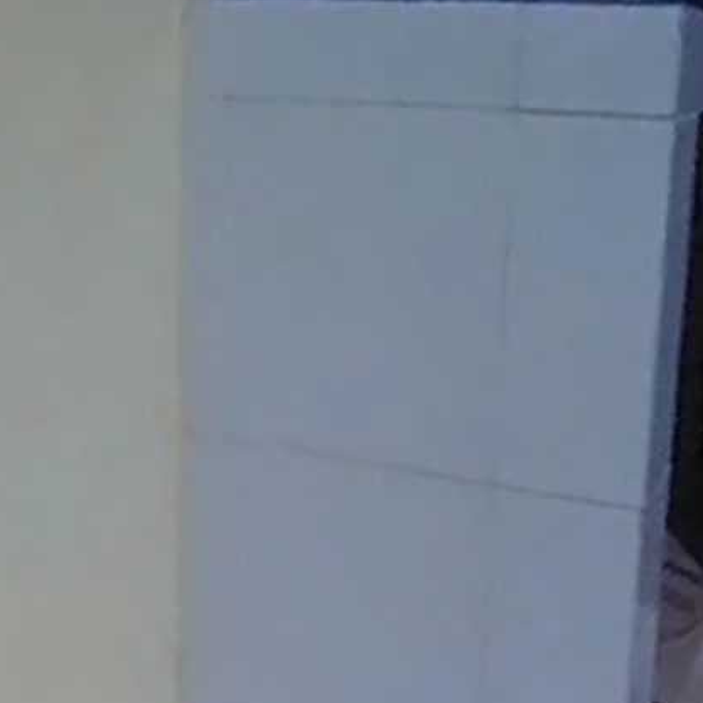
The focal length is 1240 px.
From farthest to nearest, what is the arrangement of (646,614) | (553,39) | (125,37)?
(646,614) → (125,37) → (553,39)

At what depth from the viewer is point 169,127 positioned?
1033 mm

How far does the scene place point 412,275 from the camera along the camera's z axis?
1.155 m

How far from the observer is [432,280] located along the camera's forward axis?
3.735 feet

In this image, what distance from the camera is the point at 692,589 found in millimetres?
1234

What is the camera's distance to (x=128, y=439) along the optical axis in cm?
106.9

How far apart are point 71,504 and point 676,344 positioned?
529 millimetres

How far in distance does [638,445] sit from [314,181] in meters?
0.398

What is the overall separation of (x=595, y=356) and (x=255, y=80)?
416mm

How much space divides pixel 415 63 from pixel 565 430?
0.335m

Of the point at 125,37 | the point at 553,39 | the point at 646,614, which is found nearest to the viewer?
the point at 553,39

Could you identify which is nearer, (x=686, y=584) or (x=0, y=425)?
(x=0, y=425)

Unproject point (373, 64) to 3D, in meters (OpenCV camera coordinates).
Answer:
(0.019, -0.247, 1.061)

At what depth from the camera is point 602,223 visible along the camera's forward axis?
3.150 ft

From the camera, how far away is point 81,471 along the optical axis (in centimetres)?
105.0

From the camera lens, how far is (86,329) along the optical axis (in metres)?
1.042

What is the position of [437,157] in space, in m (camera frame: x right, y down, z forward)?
(0.074, -0.168, 1.069)

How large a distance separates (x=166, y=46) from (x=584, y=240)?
0.376 meters

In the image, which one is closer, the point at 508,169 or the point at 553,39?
the point at 553,39

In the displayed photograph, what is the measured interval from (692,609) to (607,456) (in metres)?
0.268

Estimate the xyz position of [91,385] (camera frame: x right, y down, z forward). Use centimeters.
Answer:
(-22.2, 2.9, 105.3)

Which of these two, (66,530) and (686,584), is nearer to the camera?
(66,530)

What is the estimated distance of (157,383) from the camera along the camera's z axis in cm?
107.4
